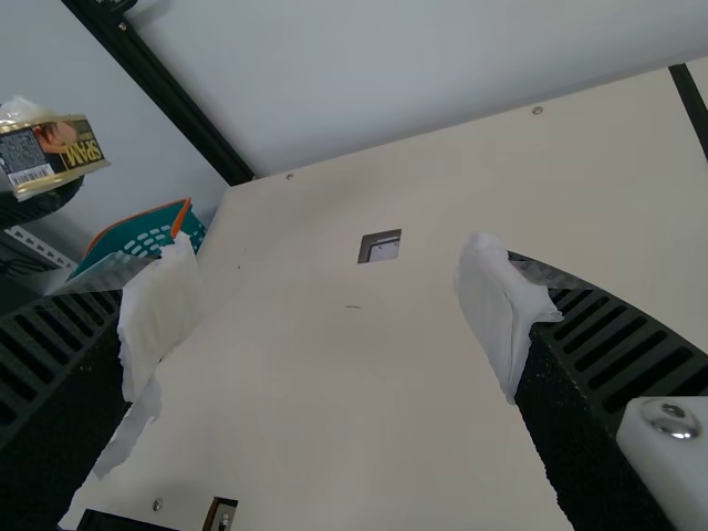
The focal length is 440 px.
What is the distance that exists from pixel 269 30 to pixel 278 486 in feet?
2.122

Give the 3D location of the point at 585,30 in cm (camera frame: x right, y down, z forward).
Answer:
(31.6, -32.2, 58.9)

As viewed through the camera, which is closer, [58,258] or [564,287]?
[564,287]

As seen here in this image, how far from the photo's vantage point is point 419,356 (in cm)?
49.1

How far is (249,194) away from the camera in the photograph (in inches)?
34.00

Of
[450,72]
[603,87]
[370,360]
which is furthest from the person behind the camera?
[450,72]

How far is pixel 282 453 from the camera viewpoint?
0.503 m

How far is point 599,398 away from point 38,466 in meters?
0.087

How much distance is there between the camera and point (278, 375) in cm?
57.1

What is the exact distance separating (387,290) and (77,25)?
67.9 cm

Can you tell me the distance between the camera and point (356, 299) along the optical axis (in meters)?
0.582

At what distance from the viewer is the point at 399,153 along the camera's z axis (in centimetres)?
71.6

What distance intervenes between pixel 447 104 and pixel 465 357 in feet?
1.473

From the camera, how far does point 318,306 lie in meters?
0.606

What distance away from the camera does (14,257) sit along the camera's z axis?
4.035 feet

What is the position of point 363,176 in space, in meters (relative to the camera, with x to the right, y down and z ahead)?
(0.014, -0.148, 0.726)

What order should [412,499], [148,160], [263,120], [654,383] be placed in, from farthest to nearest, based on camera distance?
[148,160] > [263,120] > [412,499] > [654,383]

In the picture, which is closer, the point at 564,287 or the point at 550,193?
the point at 564,287

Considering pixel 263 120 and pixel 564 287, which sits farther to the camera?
pixel 263 120

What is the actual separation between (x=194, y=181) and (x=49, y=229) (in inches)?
24.58

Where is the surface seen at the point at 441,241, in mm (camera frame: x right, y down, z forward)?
(114, -31, 570)

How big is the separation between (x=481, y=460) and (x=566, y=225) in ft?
0.909

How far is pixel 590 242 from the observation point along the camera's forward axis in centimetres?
47.2
